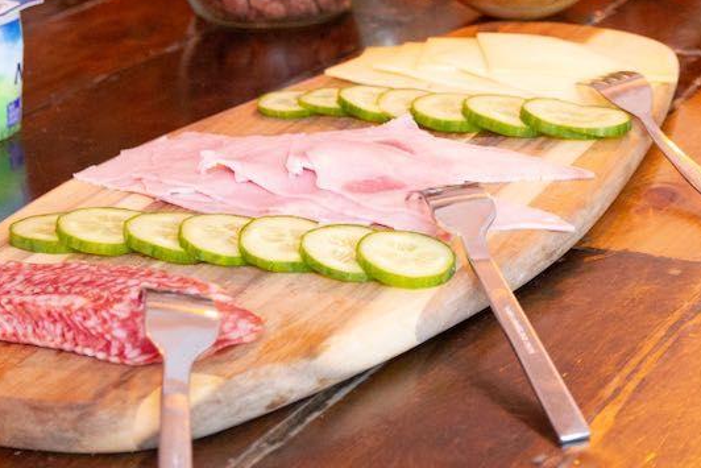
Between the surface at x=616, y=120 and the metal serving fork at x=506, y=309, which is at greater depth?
surface at x=616, y=120

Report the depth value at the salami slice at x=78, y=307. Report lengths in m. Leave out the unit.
1.159

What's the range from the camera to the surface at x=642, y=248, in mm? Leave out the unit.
1292

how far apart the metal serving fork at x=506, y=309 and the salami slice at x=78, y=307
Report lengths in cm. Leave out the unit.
18.3

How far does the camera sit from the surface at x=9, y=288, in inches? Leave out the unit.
46.4

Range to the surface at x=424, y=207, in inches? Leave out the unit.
49.5

